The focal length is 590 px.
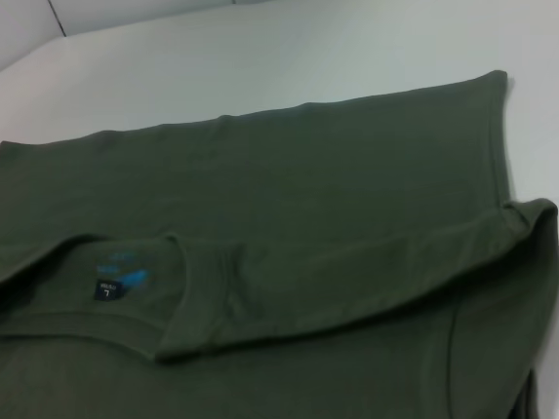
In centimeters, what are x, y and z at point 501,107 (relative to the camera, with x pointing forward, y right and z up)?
(45.4, 17.0, 7.8)

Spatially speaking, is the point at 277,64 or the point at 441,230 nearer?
the point at 441,230

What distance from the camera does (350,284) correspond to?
32.7 cm

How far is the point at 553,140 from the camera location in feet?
1.306

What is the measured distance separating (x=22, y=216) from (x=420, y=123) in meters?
0.350

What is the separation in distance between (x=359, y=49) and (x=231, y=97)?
0.503 feet

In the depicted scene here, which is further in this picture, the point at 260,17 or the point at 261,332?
the point at 260,17

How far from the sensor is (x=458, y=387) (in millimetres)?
252

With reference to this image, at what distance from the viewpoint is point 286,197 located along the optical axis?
43.0cm

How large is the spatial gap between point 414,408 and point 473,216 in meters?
0.145

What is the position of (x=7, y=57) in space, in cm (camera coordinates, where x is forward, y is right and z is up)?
(104.5, -47.4, 26.7)

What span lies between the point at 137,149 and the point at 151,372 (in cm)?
31.5

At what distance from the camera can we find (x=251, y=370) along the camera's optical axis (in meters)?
0.293

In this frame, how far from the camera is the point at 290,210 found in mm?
413

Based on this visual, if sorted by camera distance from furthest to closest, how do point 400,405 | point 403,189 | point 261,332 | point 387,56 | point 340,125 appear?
point 387,56, point 340,125, point 403,189, point 261,332, point 400,405

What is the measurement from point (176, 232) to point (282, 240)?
90 mm

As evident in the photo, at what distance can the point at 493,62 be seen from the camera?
53.2 cm

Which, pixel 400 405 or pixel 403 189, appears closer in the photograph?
pixel 400 405

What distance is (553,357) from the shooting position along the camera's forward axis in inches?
10.08

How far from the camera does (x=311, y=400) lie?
26.5 cm

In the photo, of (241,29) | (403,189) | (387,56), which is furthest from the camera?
(241,29)

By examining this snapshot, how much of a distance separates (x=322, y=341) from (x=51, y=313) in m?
0.189

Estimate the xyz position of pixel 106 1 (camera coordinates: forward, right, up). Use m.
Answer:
(1.056, -0.305, 0.368)
